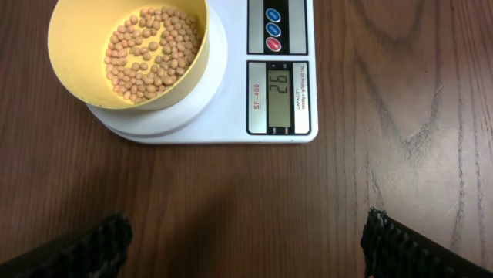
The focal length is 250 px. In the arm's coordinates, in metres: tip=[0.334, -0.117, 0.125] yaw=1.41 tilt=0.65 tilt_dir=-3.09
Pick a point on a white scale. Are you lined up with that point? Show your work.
White scale: at (249, 104)
Going straight down, the gripper lands at: (269, 203)
Gap right in the image ≈ -0.016 m
Gap up in the image ≈ 0.085 m
Image right, in the arm's axes = (cos(yaw), sin(yaw)) = (cos(1.41), sin(1.41)) = (0.160, 0.987)
Image up, in the arm's axes = (-sin(yaw), cos(yaw)) = (-0.987, 0.160)
Move = gap right * image right + gap up * image up = -0.016 * (0.160, 0.987) + 0.085 * (-0.987, 0.160) = (-0.086, -0.002) m
New position = tip + move = (0.334, -0.117) + (-0.086, -0.002) = (0.248, -0.119) m
Distance to move = sqrt((-0.086)^2 + (-0.002)^2) = 0.086 m
Lined up (within 0.02 m)? 0.086 >= 0.02, so no
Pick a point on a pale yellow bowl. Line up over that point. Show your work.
Pale yellow bowl: at (86, 19)
Going straight down, the gripper lands at: (269, 203)
Gap right in the image ≈ -0.141 m
Gap up in the image ≈ 0.144 m
Image right, in the arm's axes = (cos(yaw), sin(yaw)) = (cos(1.41), sin(1.41)) = (0.160, 0.987)
Image up, in the arm's axes = (-sin(yaw), cos(yaw)) = (-0.987, 0.160)
Move = gap right * image right + gap up * image up = -0.141 * (0.160, 0.987) + 0.144 * (-0.987, 0.160) = (-0.165, -0.116) m
New position = tip + move = (0.334, -0.117) + (-0.165, -0.116) = (0.169, -0.233) m
Distance to move = sqrt((-0.165)^2 + (-0.116)^2) = 0.202 m
Lined up before moving (within 0.02 m)? 0.202 >= 0.02, so no
